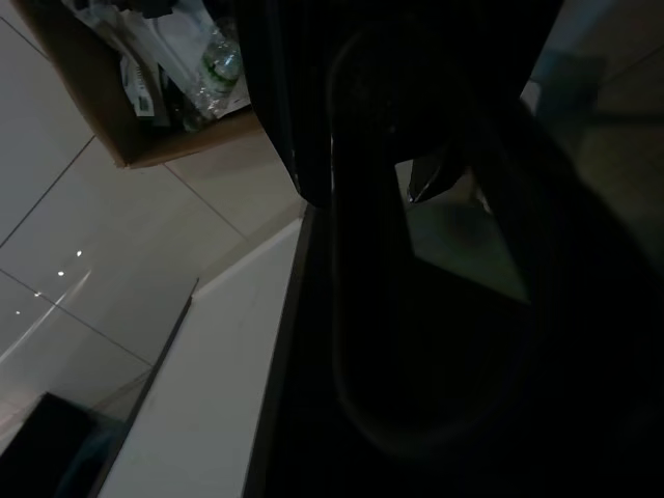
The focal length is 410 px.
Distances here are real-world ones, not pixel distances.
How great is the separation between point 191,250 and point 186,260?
3.0 centimetres

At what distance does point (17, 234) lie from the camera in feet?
2.781

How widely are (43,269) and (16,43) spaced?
474mm

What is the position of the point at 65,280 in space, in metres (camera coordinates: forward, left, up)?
(0.914, 0.605, -0.060)

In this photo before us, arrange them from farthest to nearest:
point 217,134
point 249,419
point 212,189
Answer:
point 212,189, point 217,134, point 249,419

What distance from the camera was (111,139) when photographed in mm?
569

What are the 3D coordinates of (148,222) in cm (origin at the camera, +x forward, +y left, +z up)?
(82.7, 37.6, 6.4)

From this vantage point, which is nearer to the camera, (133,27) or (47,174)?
(133,27)

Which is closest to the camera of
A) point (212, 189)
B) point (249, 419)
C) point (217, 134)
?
point (249, 419)

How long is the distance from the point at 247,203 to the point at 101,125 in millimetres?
301

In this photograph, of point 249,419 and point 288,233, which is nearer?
point 249,419

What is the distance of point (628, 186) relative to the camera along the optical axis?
2.634ft

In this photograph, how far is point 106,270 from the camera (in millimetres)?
895

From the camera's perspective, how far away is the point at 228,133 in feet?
1.896

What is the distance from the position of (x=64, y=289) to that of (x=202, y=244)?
1.205ft

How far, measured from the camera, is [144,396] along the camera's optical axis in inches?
27.06

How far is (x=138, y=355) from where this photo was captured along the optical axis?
105.0 centimetres

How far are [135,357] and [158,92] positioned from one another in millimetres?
731

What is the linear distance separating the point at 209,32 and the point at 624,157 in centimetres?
75.9

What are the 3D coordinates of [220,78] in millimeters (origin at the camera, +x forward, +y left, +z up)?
(547, 153, 235)

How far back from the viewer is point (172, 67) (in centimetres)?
55.2

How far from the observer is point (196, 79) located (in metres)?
0.557

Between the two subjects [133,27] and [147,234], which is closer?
[133,27]
